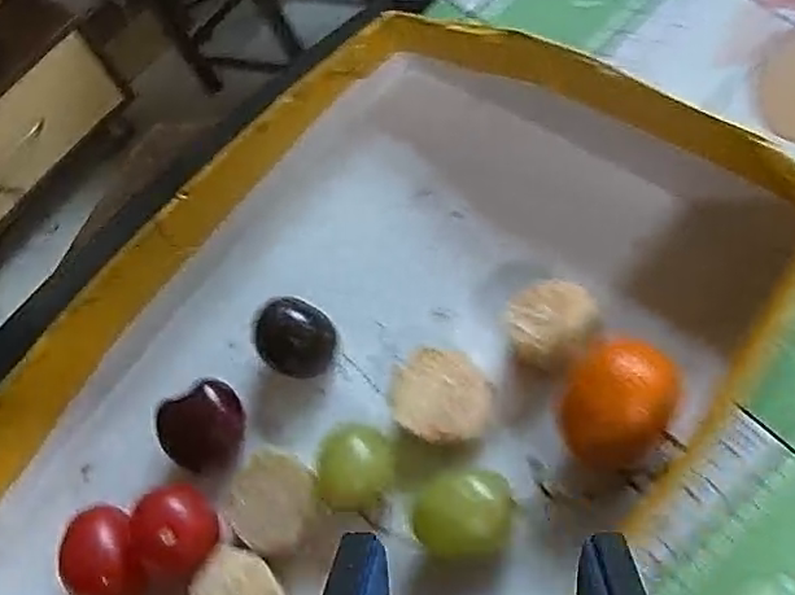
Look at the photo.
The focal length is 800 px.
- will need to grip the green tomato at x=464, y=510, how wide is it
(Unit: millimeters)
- The width of the green tomato at x=464, y=510 is 27 mm.
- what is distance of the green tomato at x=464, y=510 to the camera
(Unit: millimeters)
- The depth of the green tomato at x=464, y=510 is 205 mm.
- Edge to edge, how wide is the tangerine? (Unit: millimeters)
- The real-world width of the tangerine is close to 28 mm.
